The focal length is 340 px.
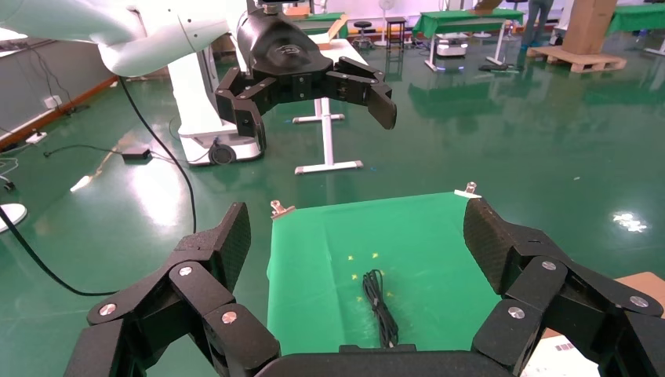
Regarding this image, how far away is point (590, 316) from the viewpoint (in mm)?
91

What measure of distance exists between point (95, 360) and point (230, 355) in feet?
0.091

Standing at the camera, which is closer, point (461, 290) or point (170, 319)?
point (170, 319)

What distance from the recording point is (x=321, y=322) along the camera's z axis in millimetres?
674

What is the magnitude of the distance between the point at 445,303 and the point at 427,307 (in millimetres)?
40

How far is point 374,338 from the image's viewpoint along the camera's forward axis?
64.2cm

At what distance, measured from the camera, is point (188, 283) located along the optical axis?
0.308 feet

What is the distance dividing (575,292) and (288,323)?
2.105ft

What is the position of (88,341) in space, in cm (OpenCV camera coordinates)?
(-5.5, 3.3, 7.6)

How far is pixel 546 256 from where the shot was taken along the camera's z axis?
10.2 cm

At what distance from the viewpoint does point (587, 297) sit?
0.094m

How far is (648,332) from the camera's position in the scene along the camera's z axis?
0.077 meters

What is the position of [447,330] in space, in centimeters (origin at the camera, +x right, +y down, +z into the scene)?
(21.5, 26.3, 65.0)

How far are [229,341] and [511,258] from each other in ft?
0.294

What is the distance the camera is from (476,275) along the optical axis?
29.94 inches

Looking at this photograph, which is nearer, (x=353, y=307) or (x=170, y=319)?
(x=170, y=319)

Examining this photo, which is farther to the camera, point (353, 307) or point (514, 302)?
point (353, 307)

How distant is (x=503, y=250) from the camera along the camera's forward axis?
0.377 feet

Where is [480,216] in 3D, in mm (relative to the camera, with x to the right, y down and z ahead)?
(56, 9, 132)

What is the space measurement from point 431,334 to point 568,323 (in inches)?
23.77

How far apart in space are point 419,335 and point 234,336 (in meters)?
0.639
